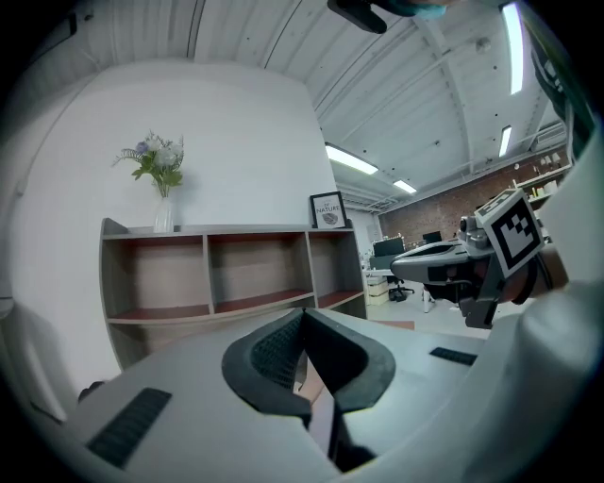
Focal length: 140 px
Work out whether point column 283, row 237 or point column 312, row 359 is the more distant one.
Point column 283, row 237.

Estimate the camera's range to point column 327, row 189.
Roughly 78.4cm.

What depth would a depth sensor at the camera report for point column 379, row 268?
Roughly 265.9cm.

State how much farther from the camera point column 384, row 174 is than point column 348, row 115.
Roughly 163.3cm.

Camera distance of point column 205, row 161?
Roughly 48.0cm.

